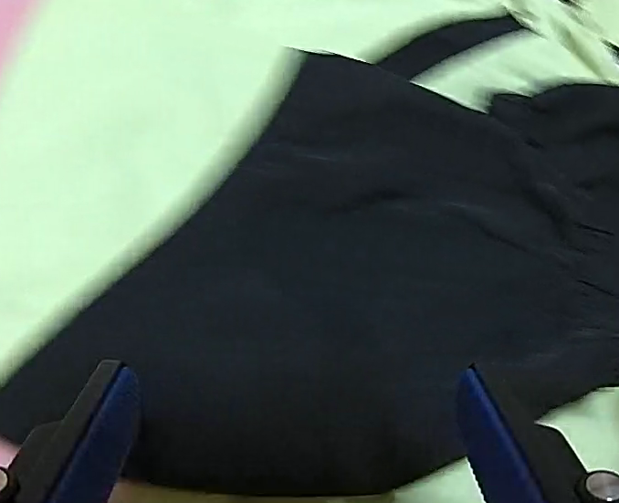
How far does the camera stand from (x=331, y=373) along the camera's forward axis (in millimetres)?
190

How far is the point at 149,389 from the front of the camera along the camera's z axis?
17.6 centimetres

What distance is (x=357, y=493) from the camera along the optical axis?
18.2 centimetres

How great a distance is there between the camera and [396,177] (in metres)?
0.23

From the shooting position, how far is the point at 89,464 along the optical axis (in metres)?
0.08

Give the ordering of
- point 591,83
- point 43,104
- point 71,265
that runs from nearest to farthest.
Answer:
point 71,265 → point 43,104 → point 591,83

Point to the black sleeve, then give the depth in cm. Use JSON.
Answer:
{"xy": [340, 267], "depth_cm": 21.4}

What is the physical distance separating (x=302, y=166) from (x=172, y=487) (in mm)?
132

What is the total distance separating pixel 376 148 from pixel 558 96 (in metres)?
0.12

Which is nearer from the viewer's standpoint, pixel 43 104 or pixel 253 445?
pixel 253 445

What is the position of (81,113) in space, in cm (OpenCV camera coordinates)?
(-9.9, -5.9, 22.5)

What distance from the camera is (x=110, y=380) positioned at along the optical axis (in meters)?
0.10

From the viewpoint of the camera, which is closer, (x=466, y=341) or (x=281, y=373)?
(x=281, y=373)

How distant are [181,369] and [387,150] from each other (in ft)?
0.41

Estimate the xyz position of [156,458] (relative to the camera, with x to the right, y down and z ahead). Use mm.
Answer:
(-49, 67, 168)

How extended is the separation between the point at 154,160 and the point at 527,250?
0.17m

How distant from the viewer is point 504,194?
0.24 metres

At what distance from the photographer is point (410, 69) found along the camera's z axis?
278mm
